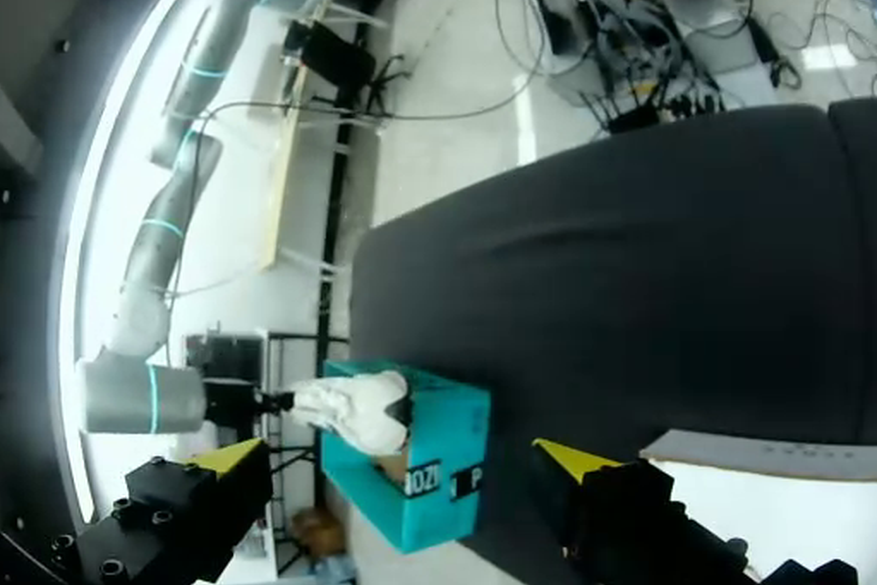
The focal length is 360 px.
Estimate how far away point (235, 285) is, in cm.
293.4
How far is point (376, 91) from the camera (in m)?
2.655
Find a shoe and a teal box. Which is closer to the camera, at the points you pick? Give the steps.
Shoe: at (364, 410), depth ≈ 40.0 cm
Teal box: at (433, 513), depth ≈ 53.0 cm
Comparison: 40.0 < 53.0
Closer to the camera: shoe
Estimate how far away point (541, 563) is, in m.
0.443
